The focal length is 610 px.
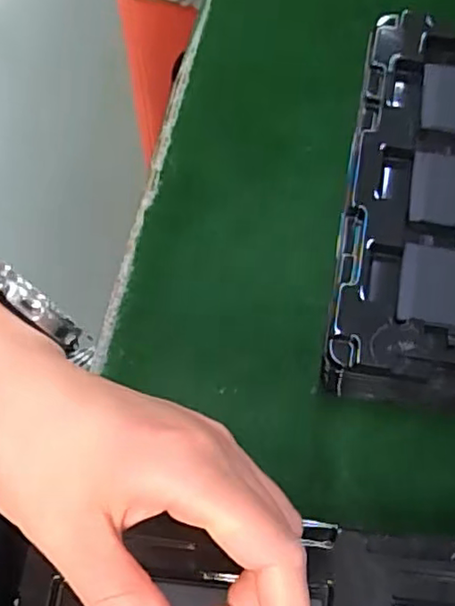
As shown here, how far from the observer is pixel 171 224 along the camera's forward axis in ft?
1.250

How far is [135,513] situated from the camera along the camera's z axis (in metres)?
0.189

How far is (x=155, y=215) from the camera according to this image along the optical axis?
38.3 centimetres

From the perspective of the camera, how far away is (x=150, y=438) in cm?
18.7

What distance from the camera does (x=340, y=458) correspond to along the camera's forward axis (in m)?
0.316

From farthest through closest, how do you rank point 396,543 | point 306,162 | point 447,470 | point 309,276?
1. point 306,162
2. point 309,276
3. point 447,470
4. point 396,543

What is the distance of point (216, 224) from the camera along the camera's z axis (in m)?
0.381

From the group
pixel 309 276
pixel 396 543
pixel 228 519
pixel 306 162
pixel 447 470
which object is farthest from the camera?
pixel 306 162

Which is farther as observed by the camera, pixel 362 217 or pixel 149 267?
pixel 149 267

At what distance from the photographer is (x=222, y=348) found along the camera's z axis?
0.351 metres

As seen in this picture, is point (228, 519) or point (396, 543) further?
point (396, 543)

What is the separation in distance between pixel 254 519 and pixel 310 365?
0.167m

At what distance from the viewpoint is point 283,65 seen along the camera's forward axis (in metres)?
0.430

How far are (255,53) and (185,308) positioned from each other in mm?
188

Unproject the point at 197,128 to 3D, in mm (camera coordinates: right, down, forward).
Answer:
(-17, -106, 410)

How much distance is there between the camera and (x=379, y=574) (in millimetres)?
246

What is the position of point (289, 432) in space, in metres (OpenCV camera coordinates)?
(0.034, 0.071, 0.327)

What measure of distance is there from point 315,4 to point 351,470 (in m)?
0.316

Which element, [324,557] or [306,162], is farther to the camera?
[306,162]

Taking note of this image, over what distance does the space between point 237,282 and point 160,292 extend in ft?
0.148

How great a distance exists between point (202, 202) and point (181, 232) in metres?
0.024

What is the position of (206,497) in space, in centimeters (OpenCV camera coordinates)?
(-0.6, 5.8, 17.7)

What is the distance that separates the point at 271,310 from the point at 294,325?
0.017 metres
